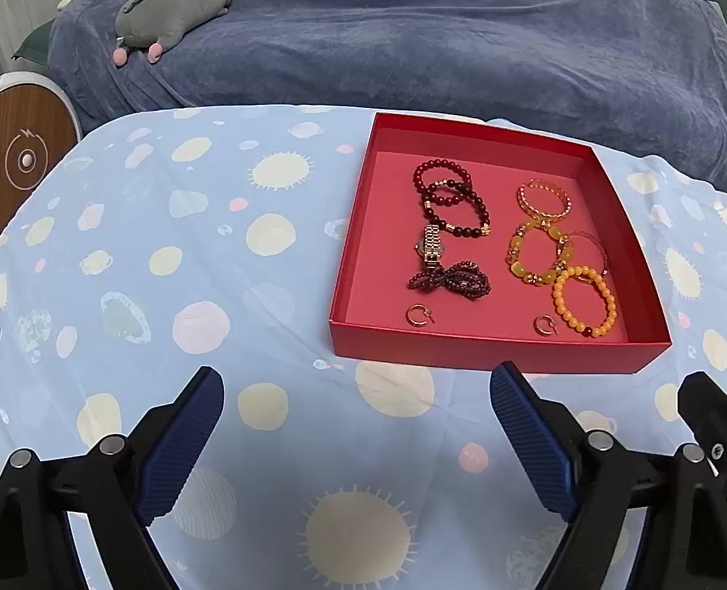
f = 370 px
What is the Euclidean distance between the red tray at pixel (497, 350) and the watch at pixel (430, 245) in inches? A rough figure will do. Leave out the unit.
4
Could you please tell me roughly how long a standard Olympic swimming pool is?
A standard Olympic swimming pool is 50 metres long.
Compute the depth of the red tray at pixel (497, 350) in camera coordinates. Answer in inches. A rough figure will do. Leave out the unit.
8
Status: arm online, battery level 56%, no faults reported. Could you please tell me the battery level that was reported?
56%
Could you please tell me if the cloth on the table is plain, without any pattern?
No, the cloth has a pattern of spots on a light blue background.
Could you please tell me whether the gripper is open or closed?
The gripper is open.
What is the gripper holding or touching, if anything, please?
The gripper is not holding or touching any object.
